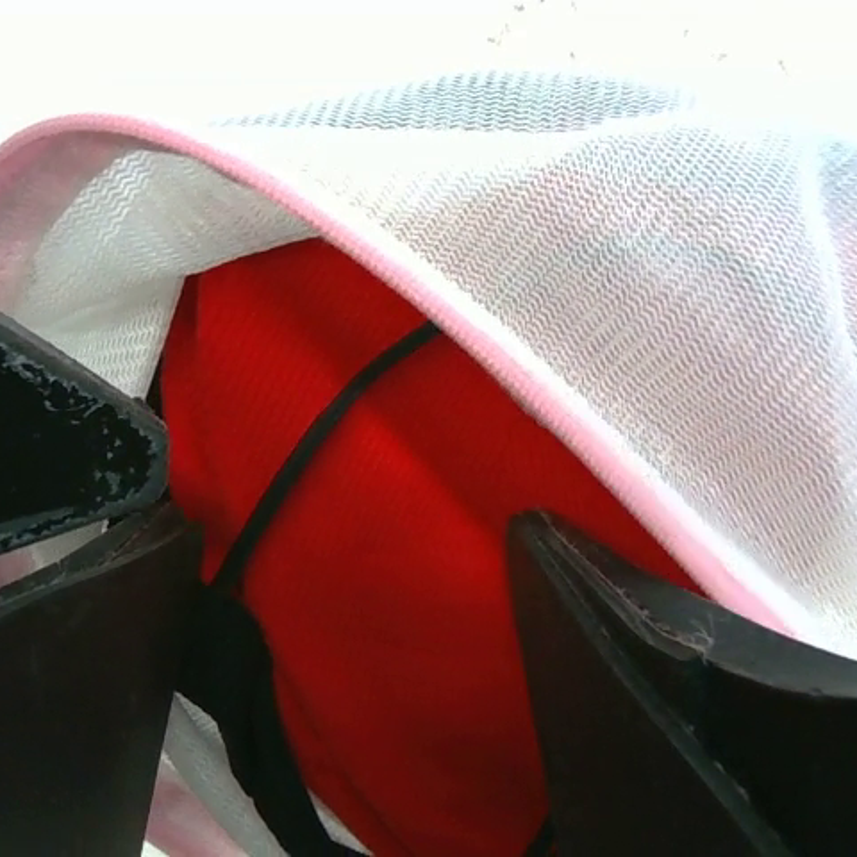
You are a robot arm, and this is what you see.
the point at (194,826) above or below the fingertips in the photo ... below
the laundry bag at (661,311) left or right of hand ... right
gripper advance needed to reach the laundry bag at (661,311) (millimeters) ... 15
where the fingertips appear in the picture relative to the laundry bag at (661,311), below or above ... below
